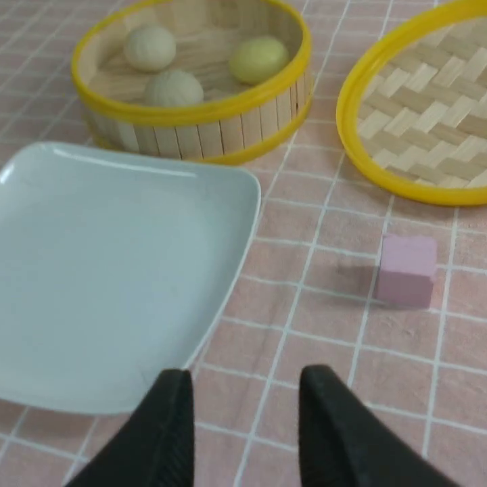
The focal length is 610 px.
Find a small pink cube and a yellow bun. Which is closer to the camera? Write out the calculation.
Small pink cube: pixel (408, 259), depth ≈ 40.0 cm
Yellow bun: pixel (261, 55), depth ≈ 55.5 cm
Compare the depths: 40.0 < 55.5
Closer to the camera: small pink cube
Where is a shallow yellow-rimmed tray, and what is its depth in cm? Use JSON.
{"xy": [486, 100], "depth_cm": 51.9}
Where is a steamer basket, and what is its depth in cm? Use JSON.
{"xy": [224, 130], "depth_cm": 51.6}
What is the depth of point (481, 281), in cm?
42.2
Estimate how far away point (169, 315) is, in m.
0.432
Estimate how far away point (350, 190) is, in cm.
50.3
